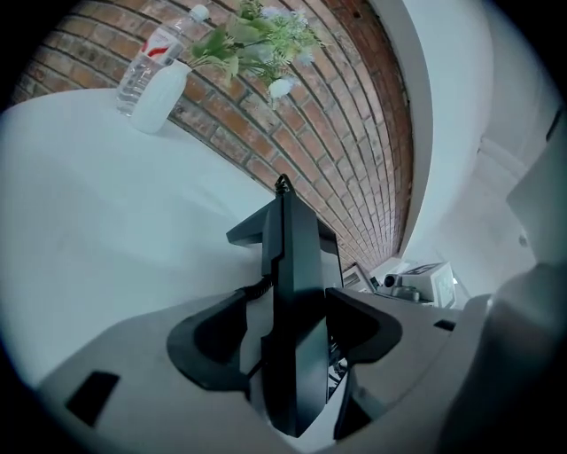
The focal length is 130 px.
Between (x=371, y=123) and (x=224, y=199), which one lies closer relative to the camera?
(x=224, y=199)

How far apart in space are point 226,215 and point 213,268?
0.100m

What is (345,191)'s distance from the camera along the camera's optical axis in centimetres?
60.2

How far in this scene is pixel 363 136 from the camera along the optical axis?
1.375 ft

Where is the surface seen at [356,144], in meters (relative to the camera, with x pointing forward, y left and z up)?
(0.441, -0.273, 0.313)

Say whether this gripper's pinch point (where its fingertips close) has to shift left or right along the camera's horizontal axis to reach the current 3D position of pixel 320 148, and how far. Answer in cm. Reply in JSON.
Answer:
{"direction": "right", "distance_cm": 11.0}

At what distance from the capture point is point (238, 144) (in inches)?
13.21

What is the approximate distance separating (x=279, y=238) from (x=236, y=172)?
330mm

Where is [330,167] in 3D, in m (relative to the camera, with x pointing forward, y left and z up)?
(0.480, -0.169, 0.225)

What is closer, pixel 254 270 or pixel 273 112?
pixel 254 270

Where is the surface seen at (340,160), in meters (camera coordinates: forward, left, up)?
(0.470, -0.211, 0.254)

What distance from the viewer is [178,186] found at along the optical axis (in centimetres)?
15.6

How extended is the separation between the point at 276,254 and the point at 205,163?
273 mm

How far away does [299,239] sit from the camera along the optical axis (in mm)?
110

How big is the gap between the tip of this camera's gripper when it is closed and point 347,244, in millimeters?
1035

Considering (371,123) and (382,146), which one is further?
(382,146)

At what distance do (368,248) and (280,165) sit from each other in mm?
1321

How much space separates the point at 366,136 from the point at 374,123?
2.41 inches

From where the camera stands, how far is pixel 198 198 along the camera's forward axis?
17.7cm

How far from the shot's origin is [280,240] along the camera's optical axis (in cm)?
10.7

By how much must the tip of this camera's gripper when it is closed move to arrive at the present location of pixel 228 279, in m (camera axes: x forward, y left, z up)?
(0.023, 0.070, -0.005)

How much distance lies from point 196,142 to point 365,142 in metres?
0.581

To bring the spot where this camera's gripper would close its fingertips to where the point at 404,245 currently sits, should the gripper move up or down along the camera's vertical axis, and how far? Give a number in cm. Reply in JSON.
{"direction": "down", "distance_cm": 22.7}

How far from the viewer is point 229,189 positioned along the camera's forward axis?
0.267 m

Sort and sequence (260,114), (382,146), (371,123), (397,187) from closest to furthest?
1. (260,114)
2. (371,123)
3. (382,146)
4. (397,187)

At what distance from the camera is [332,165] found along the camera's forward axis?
478 millimetres

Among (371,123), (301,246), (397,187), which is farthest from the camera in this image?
(397,187)
